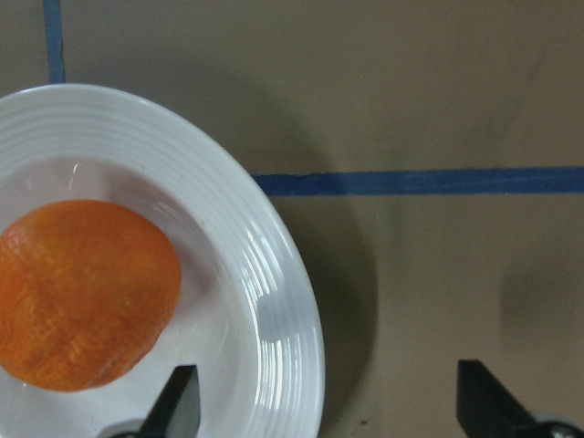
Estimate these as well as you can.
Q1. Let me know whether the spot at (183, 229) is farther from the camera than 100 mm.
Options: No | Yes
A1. Yes

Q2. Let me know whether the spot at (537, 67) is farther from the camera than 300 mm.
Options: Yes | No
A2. No

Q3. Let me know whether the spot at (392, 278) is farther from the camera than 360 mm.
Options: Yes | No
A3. No

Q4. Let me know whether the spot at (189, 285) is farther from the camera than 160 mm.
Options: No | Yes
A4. Yes

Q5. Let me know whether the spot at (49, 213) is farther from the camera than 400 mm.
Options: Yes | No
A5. No

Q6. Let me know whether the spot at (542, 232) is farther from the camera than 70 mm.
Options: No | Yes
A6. Yes

